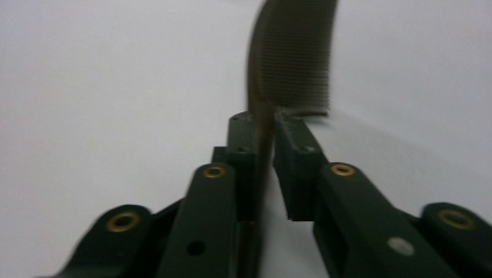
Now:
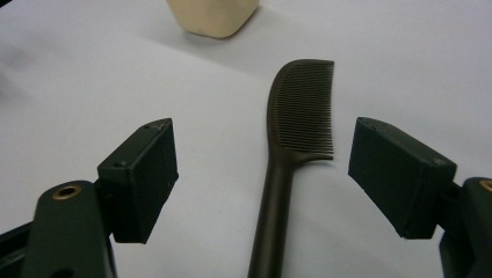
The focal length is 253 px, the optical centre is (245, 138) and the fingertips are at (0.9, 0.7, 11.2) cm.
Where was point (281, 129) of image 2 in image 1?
[265, 74]
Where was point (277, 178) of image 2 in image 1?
[256, 140]
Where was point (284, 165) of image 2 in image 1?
[265, 124]
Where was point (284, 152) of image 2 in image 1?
[266, 107]
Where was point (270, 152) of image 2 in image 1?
[250, 107]
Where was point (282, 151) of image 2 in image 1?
[263, 106]
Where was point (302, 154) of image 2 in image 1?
[288, 109]
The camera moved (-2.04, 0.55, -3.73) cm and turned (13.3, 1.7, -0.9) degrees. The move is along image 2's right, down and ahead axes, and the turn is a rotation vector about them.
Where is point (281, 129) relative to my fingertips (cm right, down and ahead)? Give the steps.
In image 1: (265, 74)
Lens distortion: small
Corrected for the turn = (265, 74) rotated by (-13.3, -1.7, 0.9) degrees = (257, 134)
Disparity in x = 257 - 281 = -24 px
Pixels from centre = 257 - 245 = 12 px
Depth = (focal length * move right - pixels from centre * move ahead) / disparity = (253 * (-2.04) - 12 * (-3.73)) / (-24) = (-516.12 - (-44.76)) / (-24) = -471.36 / (-24) = 19.6 cm
Right of the camera = (x - centre x) * depth / focal length = (281 - 245) * 19.6 / 253 = 2.8 cm
Down from the camera = (y - centre y) * depth / focal length = (129 - 138) * 19.6 / 253 = -0.7 cm
Offset = (right, down, depth) - fingertips = (2.8, -0.7, 19.6) - (0.9, 0.7, 11.2) = (1.9, -1.4, 8.4) cm
Between the fingers? no
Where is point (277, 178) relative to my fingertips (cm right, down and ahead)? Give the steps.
In image 1: (256, 140)
Lens distortion: small
Corrected for the turn = (256, 140) rotated by (-13.3, -1.7, 0.9) degrees = (248, 200)
Disparity in x = 248 - 277 = -29 px
Pixels from centre = 248 - 245 = 3 px
Depth = (focal length * move right - pixels from centre * move ahead) / disparity = (253 * (-2.04) - 3 * (-3.73)) / (-29) = (-516.12 - (-11.19)) / (-29) = -504.93 / (-29) = 17.4 cm
Right of the camera = (x - centre x) * depth / focal length = (277 - 245) * 17.4 / 253 = 2.2 cm
Down from the camera = (y - centre y) * depth / focal length = (178 - 138) * 17.4 / 253 = 2.8 cm
Offset = (right, down, depth) - fingertips = (2.2, 2.8, 17.4) - (0.9, 0.7, 11.2) = (1.3, 2.1, 6.2) cm
Between the fingers? no
